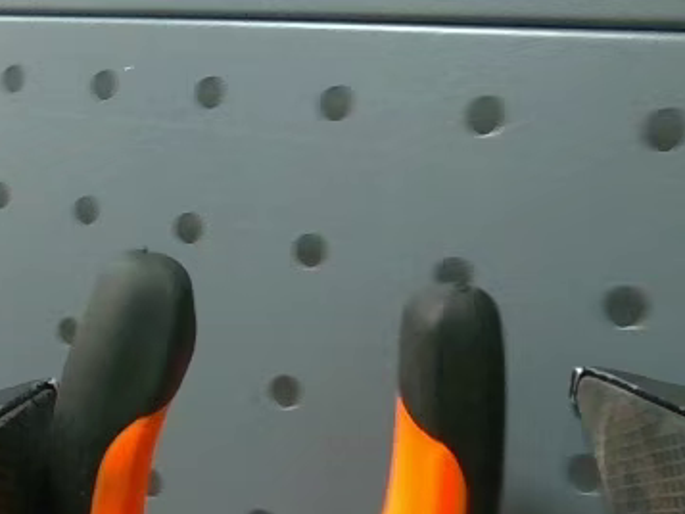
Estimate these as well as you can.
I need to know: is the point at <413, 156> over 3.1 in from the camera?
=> Yes
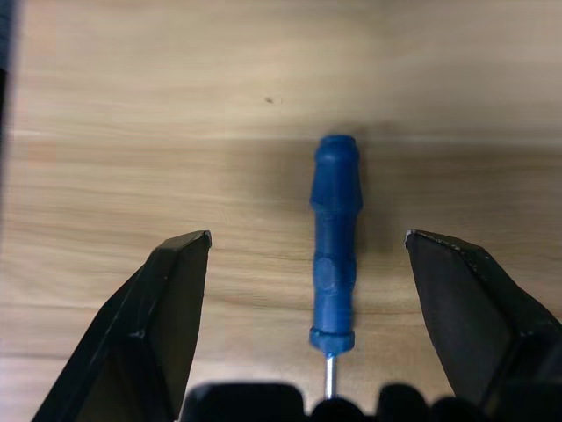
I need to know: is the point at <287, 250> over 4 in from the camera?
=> Yes
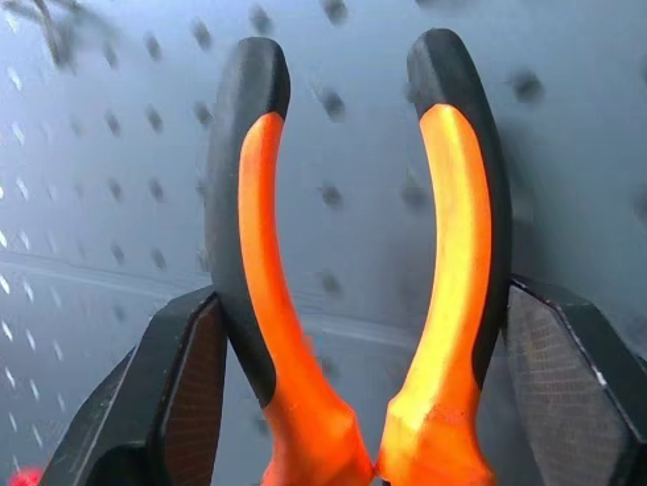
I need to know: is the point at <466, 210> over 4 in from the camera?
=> No
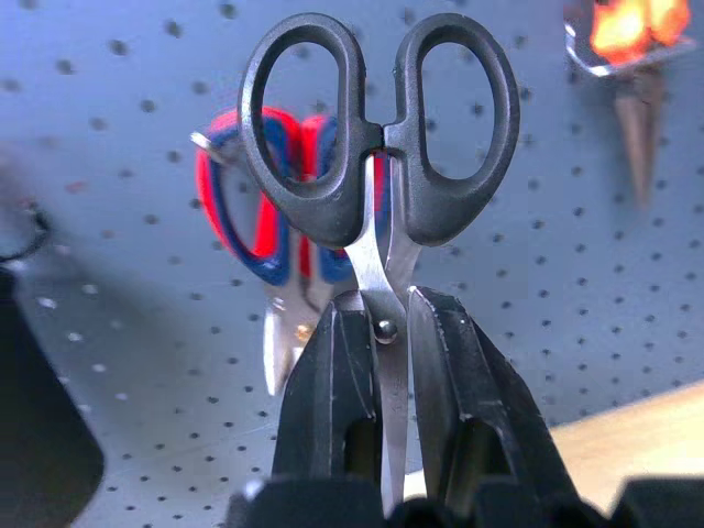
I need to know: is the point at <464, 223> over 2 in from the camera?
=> Yes
